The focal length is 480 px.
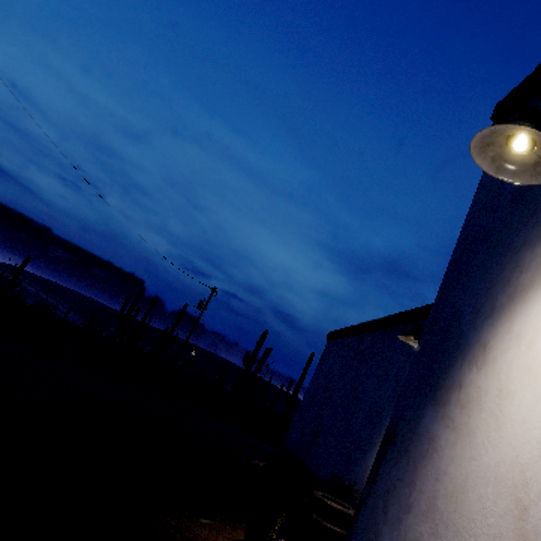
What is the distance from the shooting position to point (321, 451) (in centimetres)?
1015

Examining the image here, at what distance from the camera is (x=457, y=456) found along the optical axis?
2.43 meters

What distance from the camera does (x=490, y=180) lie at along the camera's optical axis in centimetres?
373

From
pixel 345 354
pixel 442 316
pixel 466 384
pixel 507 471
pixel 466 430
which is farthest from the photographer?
pixel 345 354

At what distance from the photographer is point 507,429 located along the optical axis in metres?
2.14

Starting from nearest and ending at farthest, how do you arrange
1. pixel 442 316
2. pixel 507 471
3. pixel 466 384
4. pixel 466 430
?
pixel 507 471 < pixel 466 430 < pixel 466 384 < pixel 442 316

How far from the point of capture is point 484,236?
335cm

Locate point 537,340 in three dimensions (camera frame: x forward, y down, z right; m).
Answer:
(2.21, 0.35, 1.32)

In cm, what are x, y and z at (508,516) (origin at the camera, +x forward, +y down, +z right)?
(189, 102, 99)

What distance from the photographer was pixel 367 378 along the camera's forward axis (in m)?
9.47

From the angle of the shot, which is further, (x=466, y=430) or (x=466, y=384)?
(x=466, y=384)

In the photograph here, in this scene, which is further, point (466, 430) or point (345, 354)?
point (345, 354)

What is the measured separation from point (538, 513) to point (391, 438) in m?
1.60

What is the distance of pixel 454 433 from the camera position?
8.39ft

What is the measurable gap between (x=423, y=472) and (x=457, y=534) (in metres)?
0.54

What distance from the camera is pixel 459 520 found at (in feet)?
7.18

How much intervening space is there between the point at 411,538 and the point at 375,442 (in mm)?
5393

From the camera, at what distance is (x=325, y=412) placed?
11.2 metres

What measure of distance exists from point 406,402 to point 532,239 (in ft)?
4.72

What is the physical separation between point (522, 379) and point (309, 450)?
9.55 m

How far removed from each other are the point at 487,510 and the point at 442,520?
35cm

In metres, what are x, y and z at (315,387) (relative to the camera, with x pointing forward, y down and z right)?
(13.38, 3.24, 1.34)
